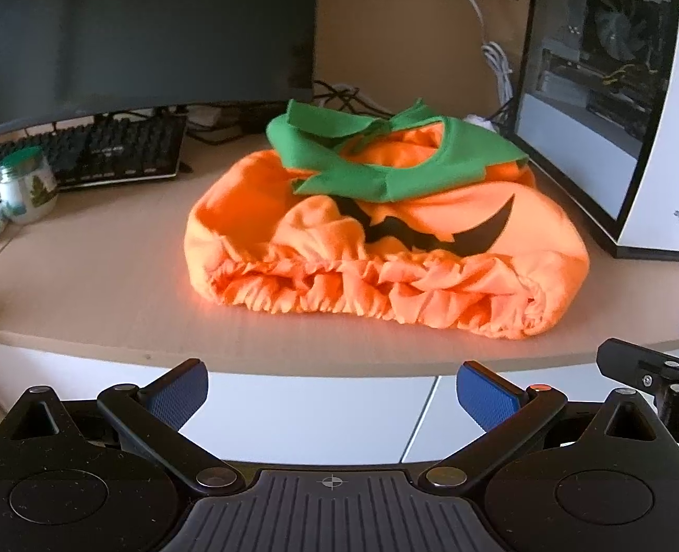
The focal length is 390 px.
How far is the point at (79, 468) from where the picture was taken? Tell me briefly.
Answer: Seen from the camera, the point at (79, 468) lies at a depth of 5.4 centimetres.
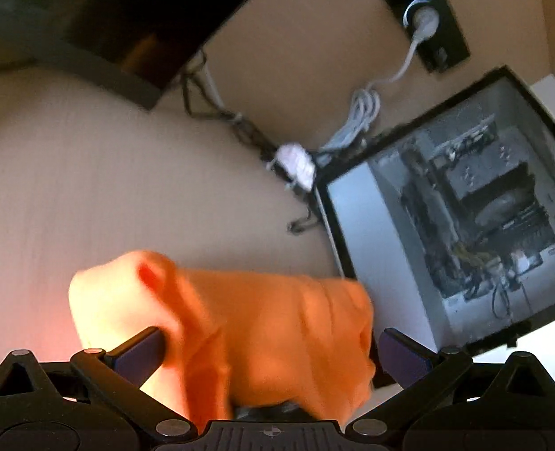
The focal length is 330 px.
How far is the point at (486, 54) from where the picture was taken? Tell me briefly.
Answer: Seen from the camera, the point at (486, 54) lies at a depth of 44.0 centimetres.
